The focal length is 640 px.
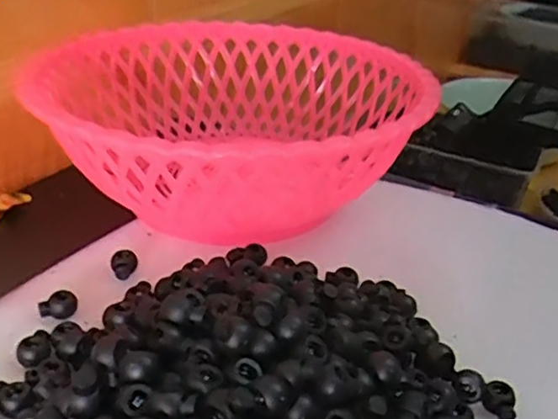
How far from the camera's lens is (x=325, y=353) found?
300 millimetres

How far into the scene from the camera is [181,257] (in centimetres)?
43.8

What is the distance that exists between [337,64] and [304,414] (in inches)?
15.68

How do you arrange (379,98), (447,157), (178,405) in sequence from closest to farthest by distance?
(178,405)
(379,98)
(447,157)

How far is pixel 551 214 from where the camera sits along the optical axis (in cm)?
106.2

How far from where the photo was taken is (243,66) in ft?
2.074

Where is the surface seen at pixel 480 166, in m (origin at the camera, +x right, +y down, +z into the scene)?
(0.290, -0.062, 0.915)

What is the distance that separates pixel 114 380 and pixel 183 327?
0.128 feet

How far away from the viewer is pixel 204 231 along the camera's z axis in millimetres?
439

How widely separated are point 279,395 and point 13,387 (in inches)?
5.87

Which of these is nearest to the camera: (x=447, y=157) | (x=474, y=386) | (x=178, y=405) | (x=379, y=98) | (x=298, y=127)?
(x=178, y=405)

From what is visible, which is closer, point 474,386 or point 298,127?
point 474,386

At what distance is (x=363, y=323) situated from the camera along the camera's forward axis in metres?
0.352

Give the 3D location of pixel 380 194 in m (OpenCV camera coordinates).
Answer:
(0.092, -0.013, 0.578)

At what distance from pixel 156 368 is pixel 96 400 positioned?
0.093ft

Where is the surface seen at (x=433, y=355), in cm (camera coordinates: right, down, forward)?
(8.4, 7.9, 34.4)

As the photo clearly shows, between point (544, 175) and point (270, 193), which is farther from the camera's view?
point (544, 175)

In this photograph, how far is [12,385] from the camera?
329 mm

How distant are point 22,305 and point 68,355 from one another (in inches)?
2.89

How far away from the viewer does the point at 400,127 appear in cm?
42.2

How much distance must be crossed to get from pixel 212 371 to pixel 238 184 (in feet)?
0.455

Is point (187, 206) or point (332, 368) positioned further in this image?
point (187, 206)

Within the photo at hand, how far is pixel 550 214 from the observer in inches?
41.87
